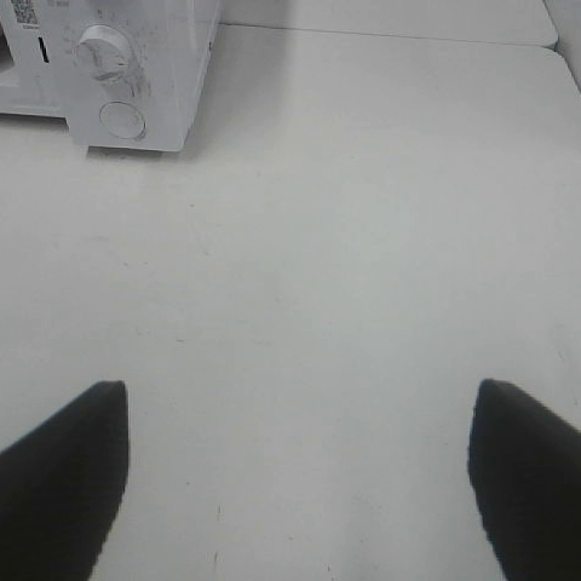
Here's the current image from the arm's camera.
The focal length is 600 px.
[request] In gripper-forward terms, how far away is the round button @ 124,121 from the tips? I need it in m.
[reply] 0.405m
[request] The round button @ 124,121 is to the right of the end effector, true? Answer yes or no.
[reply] no
